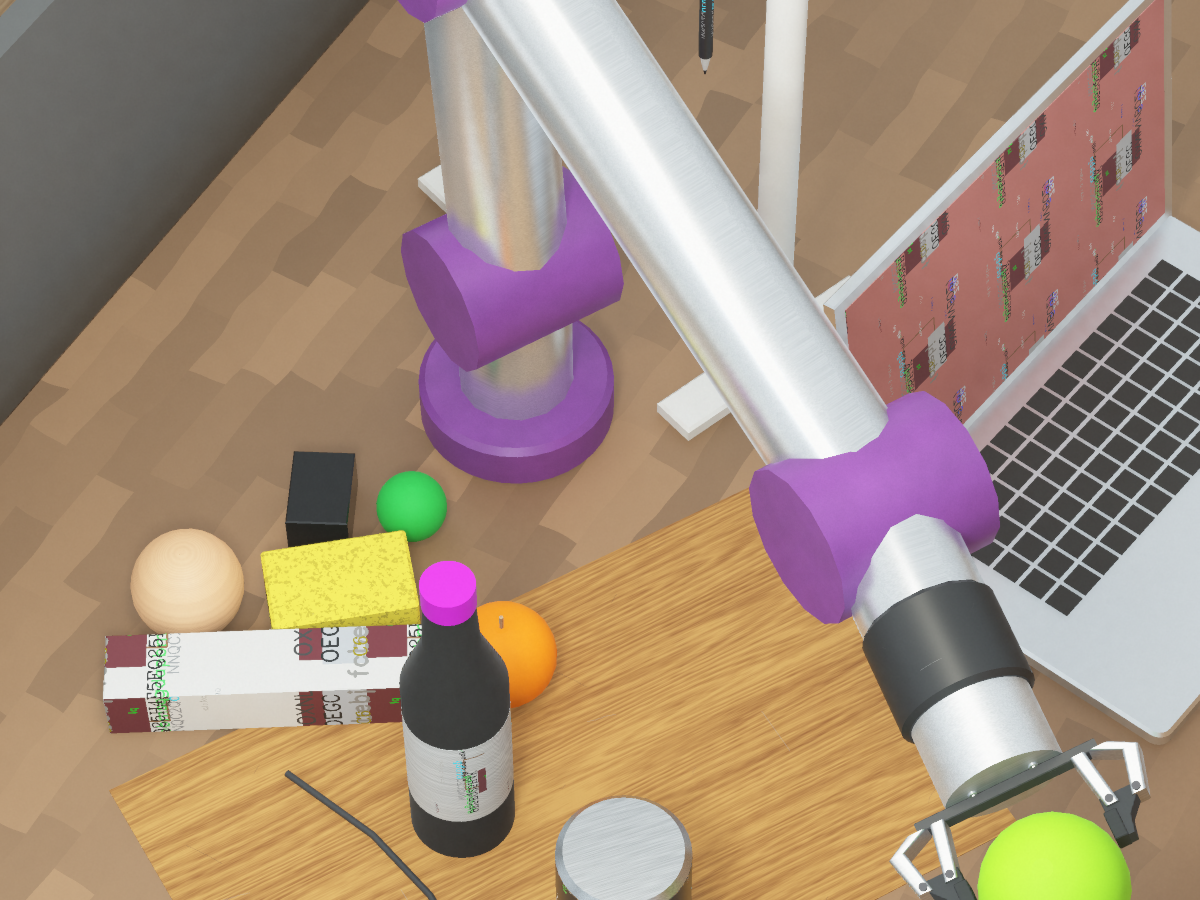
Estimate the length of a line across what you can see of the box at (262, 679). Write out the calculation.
Physical size: about 5.7 cm
Opposite edges: (261, 630), (264, 727)
Size in pixels = sqrt((264 - 261)^2 + (727 - 630)^2) = 97 px
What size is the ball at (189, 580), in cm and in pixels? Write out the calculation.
Physical size: about 6.5 cm
Opposite edges: (131, 583), (243, 578)
Size in pixels = sqrt((243 - 131)^2 + (583 - 578)^2) = 112 px
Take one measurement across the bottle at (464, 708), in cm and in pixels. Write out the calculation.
Physical size: about 5.8 cm
Opposite edges: (402, 713), (509, 705)
Size in pixels = sqrt((509 - 402)^2 + (713 - 705)^2) = 107 px
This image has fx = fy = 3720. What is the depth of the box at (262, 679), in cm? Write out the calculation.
Distance from the camera = focal length * physical size / size in pixels = 3720 * 5.7 / 97 = 218.6 cm
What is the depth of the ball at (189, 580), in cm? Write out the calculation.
Distance from the camera = focal length * physical size / size in pixels = 3720 * 6.5 / 112 = 215.9 cm
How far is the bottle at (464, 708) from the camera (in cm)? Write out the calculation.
Distance from the camera = focal length * physical size / size in pixels = 3720 * 5.8 / 107 = 201.6 cm
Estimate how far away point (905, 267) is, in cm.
213.4
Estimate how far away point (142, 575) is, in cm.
217.6
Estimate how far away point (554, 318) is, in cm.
218.4
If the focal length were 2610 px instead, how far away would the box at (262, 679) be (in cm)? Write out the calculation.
Distance from the camera = focal length * physical size / size in pixels = 2610 * 5.7 / 97 = 153.4 cm
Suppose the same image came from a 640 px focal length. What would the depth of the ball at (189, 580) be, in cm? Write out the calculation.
Distance from the camera = focal length * physical size / size in pixels = 640 * 6.5 / 112 = 37.1 cm
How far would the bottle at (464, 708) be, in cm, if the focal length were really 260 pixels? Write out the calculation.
Distance from the camera = focal length * physical size / size in pixels = 260 * 5.8 / 107 = 14.1 cm
